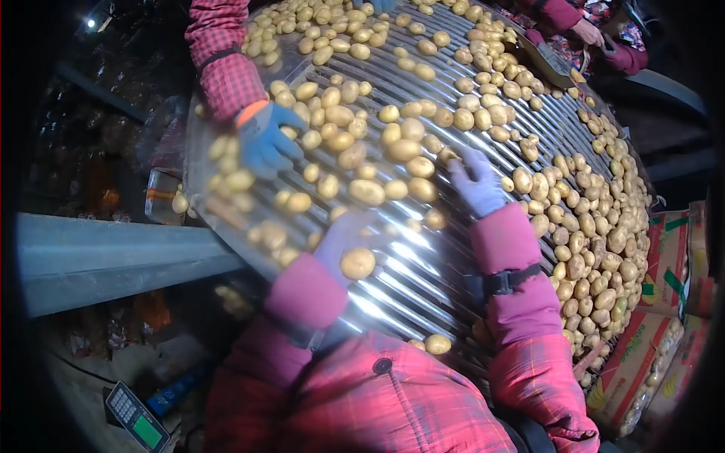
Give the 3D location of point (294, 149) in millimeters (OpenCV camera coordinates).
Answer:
(-137, -137, 388)

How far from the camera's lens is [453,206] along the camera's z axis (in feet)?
1.36

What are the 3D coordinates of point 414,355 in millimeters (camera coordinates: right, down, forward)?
(46, 137, 214)

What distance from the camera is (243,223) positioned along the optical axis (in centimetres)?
38.2

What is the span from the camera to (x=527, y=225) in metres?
0.26

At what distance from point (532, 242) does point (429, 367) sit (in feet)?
0.69

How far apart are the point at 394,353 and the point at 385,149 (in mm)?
333

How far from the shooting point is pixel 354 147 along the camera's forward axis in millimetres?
393

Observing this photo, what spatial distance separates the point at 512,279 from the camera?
0.27 meters

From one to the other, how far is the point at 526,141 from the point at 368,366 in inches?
20.39

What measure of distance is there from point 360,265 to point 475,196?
186mm

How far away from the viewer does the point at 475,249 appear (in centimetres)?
30.7

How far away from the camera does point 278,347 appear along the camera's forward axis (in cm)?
25.1

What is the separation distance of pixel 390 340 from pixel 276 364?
0.496 feet

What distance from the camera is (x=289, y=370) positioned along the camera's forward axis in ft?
0.82

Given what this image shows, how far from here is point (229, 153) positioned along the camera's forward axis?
1.317ft

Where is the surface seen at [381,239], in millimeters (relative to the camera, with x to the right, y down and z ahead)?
(18, 24, 407)

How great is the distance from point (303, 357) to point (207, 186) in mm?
367
